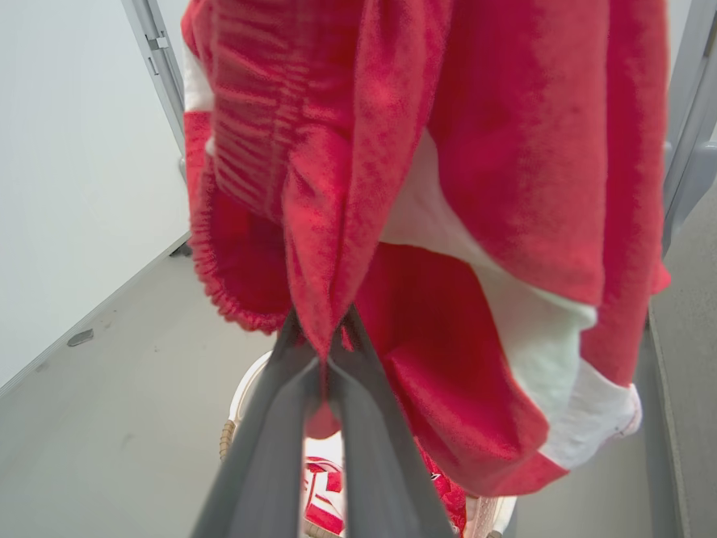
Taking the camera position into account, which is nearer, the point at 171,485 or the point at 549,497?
the point at 549,497

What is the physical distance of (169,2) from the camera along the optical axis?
31.02 inches

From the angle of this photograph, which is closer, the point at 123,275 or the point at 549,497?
the point at 549,497

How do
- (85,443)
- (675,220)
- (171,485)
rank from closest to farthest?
(171,485) < (85,443) < (675,220)

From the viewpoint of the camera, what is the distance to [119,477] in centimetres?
55.7

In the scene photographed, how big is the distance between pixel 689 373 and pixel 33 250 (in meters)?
0.926

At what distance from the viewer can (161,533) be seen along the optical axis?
0.491 meters

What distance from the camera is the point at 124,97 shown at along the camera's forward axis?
739 mm

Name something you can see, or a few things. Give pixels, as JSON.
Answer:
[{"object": "garment", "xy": [438, 180]}]

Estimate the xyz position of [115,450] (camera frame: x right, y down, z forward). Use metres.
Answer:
(-0.392, 0.296, 0.592)

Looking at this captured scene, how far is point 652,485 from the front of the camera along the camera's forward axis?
1.626 ft

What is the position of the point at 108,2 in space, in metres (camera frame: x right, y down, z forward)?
(-0.469, -0.505, 0.677)

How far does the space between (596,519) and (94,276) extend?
88.6 centimetres

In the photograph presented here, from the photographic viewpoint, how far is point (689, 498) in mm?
367

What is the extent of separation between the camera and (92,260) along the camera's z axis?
0.729m

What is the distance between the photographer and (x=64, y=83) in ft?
2.061

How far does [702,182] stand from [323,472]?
29.10 inches

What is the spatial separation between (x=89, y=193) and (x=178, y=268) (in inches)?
12.80
